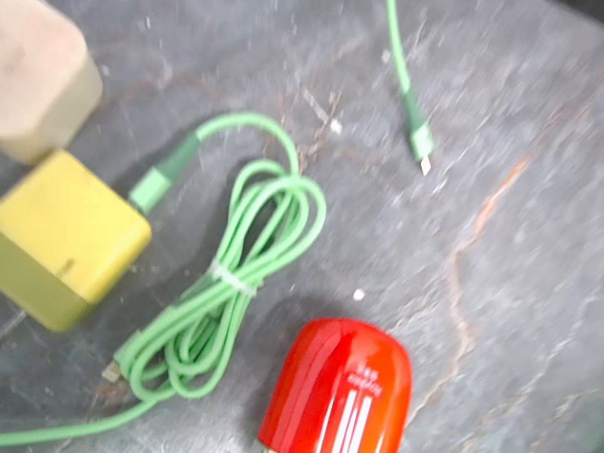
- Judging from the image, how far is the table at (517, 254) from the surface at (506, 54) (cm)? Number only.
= 11.1
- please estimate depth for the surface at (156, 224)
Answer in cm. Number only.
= 17.2
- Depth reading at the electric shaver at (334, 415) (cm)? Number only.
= 15.0
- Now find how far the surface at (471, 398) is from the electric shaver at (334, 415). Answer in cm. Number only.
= 9.4
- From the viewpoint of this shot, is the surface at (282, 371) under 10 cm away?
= No.
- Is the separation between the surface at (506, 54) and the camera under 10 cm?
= No.
